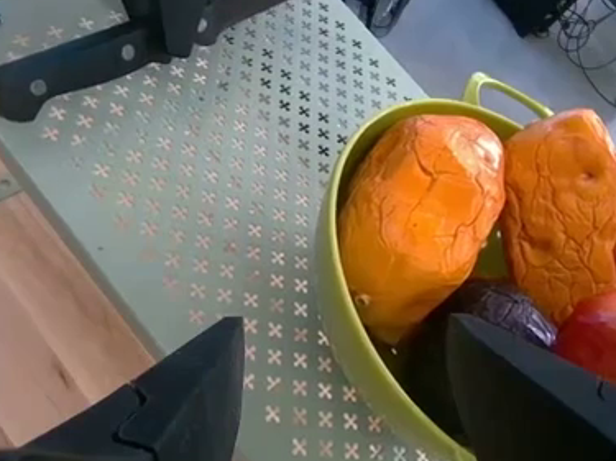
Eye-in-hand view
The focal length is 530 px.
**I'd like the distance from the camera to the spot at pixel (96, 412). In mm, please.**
65 millimetres.

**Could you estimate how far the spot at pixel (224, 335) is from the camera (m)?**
0.092 metres.

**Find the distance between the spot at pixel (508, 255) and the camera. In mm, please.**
210 millimetres.

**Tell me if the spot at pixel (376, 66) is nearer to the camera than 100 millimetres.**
No.

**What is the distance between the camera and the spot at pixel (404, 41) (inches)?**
82.0 inches.

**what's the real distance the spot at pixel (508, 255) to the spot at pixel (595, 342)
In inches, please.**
2.5 inches.

